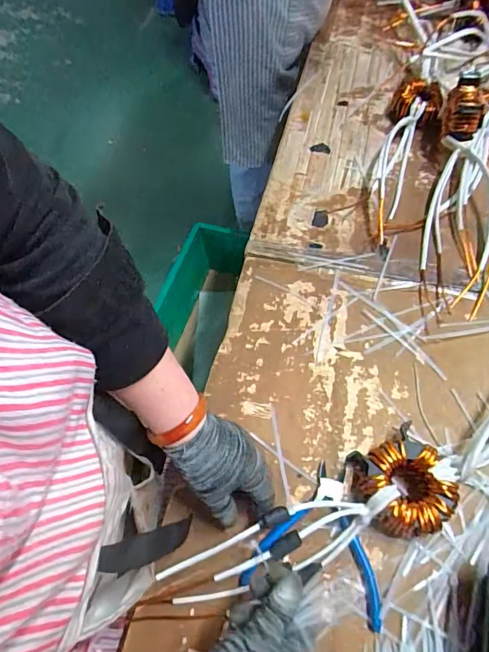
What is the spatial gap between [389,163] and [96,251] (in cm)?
57.4

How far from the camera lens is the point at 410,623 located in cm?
41.1

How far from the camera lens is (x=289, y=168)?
717 mm

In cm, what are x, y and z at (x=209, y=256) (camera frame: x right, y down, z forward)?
(-11.8, -23.4, 146.5)

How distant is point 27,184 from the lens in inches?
10.42

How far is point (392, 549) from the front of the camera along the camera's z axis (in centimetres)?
44.4

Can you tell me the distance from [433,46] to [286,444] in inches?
29.52

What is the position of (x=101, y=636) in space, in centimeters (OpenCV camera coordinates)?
(-14.4, 31.3, 43.8)

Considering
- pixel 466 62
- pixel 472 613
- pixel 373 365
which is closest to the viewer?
pixel 472 613

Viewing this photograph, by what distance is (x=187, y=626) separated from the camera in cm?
42.6

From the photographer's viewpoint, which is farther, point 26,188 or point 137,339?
point 137,339

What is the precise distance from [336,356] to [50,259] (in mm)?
370

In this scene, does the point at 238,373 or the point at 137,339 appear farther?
the point at 238,373

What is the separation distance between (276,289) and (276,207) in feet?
0.493

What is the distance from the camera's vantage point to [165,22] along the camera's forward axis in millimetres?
2303

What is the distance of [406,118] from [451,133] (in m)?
0.091

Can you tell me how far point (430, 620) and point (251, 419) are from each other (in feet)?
0.850

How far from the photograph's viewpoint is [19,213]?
26.9cm

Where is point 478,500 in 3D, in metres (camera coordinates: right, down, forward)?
(0.245, 0.183, 0.458)

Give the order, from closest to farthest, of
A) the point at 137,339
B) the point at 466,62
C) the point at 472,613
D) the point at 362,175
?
the point at 137,339
the point at 472,613
the point at 362,175
the point at 466,62

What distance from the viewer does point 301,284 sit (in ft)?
1.995

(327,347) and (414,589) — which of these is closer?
(414,589)

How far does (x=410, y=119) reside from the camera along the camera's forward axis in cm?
71.1
